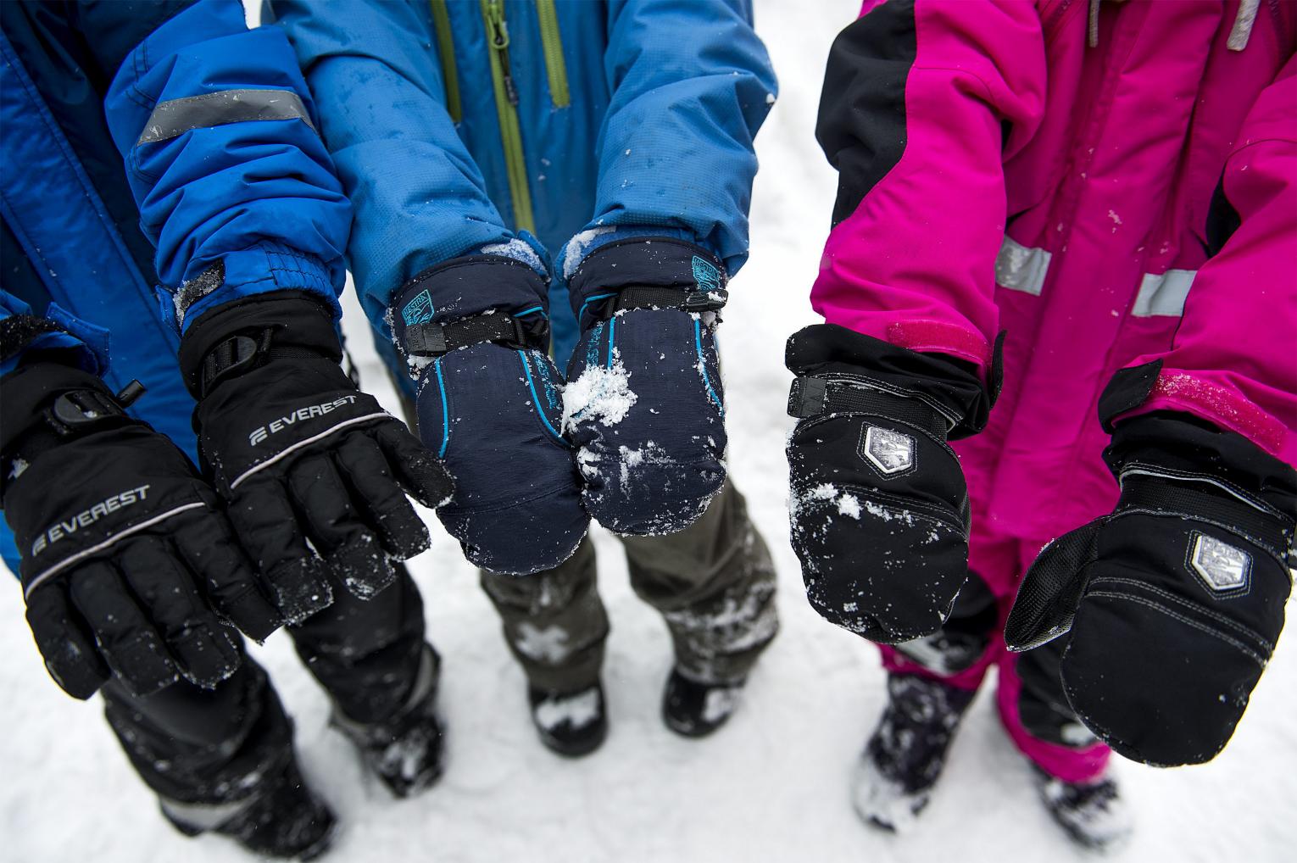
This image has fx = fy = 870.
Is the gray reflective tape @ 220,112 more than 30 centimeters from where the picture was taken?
yes
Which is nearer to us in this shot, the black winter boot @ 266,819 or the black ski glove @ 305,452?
the black ski glove
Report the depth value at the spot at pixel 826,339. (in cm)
about 51.3 centimeters
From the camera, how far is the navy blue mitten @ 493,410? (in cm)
about 51.2 centimeters
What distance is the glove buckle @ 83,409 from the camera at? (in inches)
about 19.7 inches
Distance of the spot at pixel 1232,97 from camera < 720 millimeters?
yes
